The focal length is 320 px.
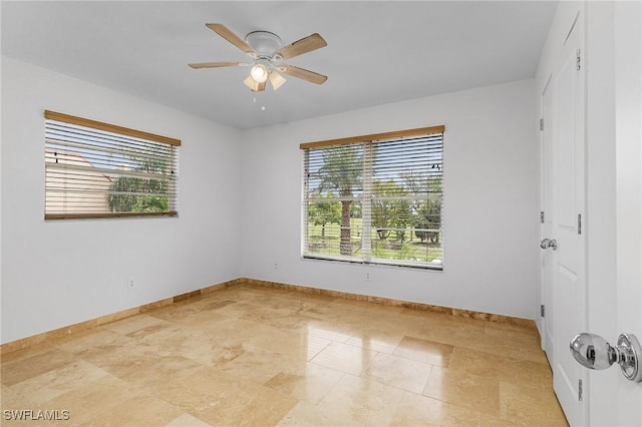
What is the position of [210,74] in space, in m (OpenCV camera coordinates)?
(-1.10, -1.38, 3.14)

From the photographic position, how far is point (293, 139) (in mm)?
4789

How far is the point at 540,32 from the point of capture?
2.41m

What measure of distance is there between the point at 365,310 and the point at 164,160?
319cm

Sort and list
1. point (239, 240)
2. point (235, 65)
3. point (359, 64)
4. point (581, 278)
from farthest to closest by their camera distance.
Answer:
point (239, 240) > point (359, 64) > point (235, 65) > point (581, 278)

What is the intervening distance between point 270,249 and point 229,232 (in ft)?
2.37

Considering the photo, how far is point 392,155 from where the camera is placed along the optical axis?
4086 millimetres

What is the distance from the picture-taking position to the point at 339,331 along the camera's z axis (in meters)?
3.18

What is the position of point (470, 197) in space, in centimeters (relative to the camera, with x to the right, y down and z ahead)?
(170, -18, 358)

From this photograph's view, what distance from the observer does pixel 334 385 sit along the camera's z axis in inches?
86.5

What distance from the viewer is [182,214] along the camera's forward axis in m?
4.29

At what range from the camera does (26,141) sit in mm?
2869

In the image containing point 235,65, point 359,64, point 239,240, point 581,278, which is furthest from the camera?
point 239,240

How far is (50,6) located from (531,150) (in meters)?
4.21

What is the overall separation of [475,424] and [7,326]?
3.72 metres

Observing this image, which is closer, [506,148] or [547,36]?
[547,36]

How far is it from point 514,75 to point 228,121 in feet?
12.2

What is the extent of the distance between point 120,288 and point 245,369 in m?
2.07

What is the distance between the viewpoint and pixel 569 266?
1.74 m

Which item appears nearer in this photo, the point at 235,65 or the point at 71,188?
the point at 235,65

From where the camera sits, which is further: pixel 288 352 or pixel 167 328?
pixel 167 328

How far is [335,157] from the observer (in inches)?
178

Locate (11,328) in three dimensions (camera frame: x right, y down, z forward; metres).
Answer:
(-2.70, 1.00, 2.76)
